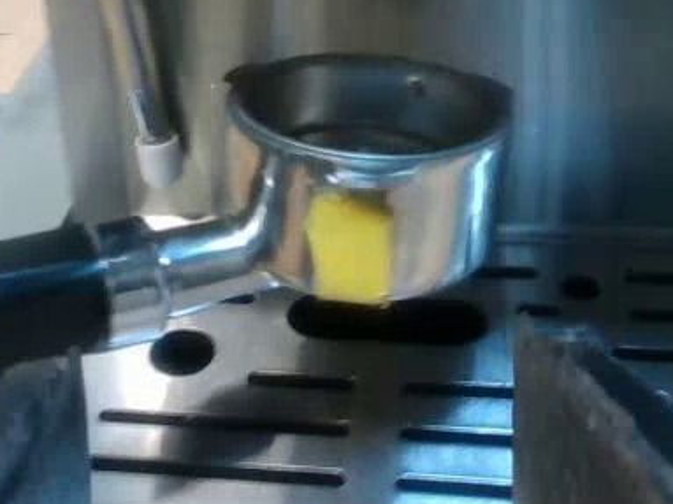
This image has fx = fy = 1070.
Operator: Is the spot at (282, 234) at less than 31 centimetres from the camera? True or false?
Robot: True.
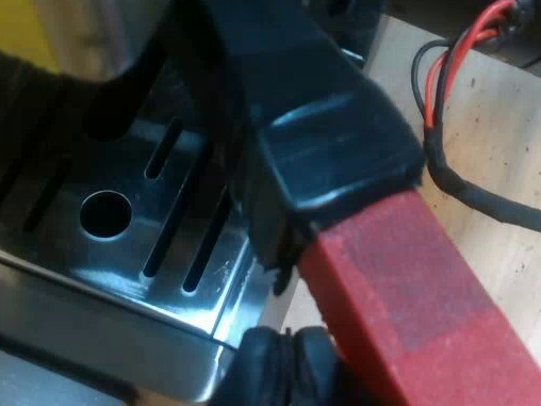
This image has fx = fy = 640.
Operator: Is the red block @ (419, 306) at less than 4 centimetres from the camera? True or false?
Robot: False.
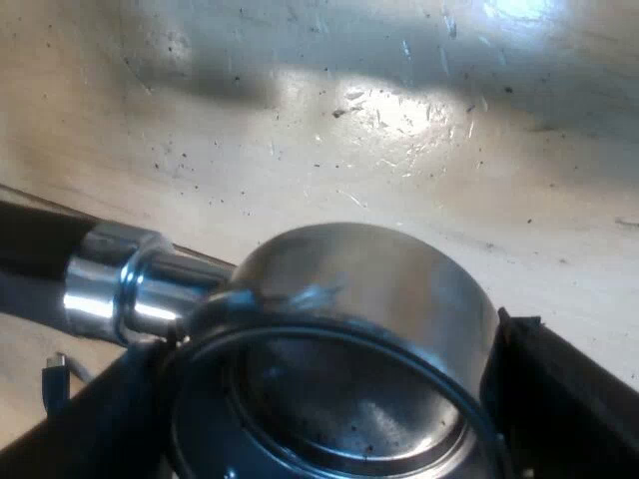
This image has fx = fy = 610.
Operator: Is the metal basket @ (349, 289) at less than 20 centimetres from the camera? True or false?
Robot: True.
